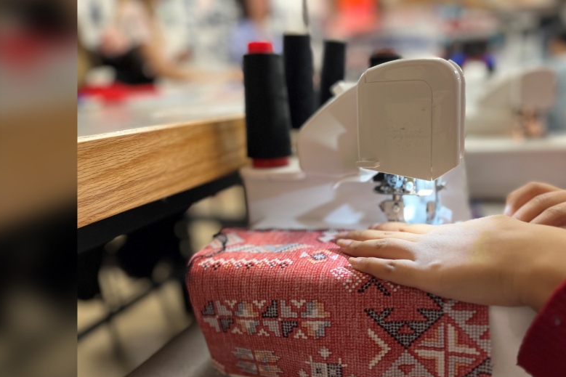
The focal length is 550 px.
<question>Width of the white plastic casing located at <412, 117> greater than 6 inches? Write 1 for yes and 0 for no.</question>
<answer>0</answer>
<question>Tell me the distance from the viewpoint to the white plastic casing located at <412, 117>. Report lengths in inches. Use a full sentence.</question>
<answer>From the look of it, the white plastic casing located at <412, 117> is 16.4 inches from the camera.</answer>
